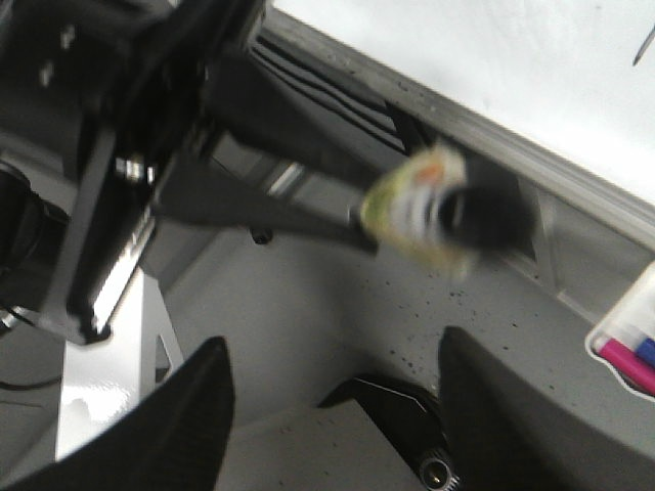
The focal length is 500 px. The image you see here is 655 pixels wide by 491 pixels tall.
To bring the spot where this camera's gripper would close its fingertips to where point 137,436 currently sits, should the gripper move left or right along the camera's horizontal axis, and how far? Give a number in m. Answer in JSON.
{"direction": "left", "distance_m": 0.030}

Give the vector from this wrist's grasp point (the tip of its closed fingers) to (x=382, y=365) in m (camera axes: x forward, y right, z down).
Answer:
(1.055, 0.118, 0.274)

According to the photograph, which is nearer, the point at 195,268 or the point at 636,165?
the point at 636,165

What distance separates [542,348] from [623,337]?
727 millimetres

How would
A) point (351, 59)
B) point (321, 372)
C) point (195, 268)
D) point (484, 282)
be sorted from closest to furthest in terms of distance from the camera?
1. point (351, 59)
2. point (484, 282)
3. point (321, 372)
4. point (195, 268)

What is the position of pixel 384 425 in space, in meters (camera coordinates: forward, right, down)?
(0.977, 0.102, 0.369)

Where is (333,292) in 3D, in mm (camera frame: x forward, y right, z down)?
(1308, 4, 149)

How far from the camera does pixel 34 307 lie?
0.317 metres

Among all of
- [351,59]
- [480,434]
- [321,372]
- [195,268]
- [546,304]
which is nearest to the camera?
[480,434]

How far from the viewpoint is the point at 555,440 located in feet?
0.231

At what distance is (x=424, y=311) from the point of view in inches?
46.33

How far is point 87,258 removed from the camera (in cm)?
15.7

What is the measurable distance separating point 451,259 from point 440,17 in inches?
7.44

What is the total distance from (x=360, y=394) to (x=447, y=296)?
310 millimetres

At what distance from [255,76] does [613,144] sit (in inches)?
6.63

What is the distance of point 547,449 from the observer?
6.9 centimetres

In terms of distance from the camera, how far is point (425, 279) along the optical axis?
120.7 centimetres

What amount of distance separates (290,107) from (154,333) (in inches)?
16.21

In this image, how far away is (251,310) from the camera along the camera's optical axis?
139.9 centimetres

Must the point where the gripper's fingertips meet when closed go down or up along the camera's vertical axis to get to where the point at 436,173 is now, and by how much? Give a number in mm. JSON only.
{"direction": "up", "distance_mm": 49}

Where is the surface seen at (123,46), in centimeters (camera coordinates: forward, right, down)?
(14.4, -5.9, -5.4)

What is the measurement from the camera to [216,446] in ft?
0.369

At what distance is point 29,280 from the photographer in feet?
1.015

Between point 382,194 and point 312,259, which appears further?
point 312,259

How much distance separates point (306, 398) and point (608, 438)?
1217 mm

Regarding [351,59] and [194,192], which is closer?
[194,192]

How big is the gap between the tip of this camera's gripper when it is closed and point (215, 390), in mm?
27
